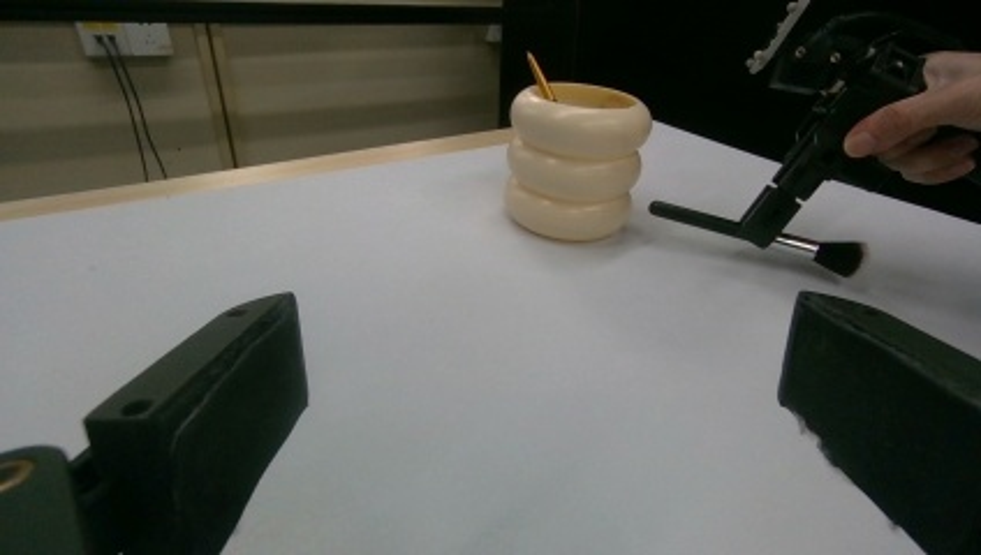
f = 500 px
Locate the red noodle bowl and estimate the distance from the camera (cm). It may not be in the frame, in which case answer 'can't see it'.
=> can't see it
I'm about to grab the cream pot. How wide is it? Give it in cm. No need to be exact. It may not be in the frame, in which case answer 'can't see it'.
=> 10 centimetres
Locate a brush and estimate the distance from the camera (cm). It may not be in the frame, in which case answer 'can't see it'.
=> (x=838, y=257), 34 centimetres
